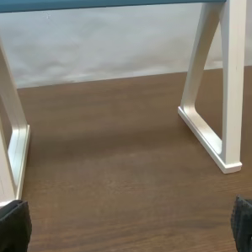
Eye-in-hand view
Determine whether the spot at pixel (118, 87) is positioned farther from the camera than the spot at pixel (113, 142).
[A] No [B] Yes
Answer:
B
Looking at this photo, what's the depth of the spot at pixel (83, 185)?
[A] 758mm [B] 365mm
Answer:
B
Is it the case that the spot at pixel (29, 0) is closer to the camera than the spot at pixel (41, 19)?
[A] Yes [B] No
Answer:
A
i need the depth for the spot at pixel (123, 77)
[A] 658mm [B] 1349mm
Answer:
A
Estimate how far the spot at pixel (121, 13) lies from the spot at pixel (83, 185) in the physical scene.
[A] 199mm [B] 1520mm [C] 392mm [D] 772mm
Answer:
C
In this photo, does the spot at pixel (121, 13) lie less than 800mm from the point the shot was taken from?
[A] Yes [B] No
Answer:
A
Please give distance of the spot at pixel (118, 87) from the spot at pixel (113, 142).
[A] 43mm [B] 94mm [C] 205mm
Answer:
C
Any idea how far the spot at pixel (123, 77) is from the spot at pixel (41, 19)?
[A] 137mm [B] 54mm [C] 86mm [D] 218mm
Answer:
D
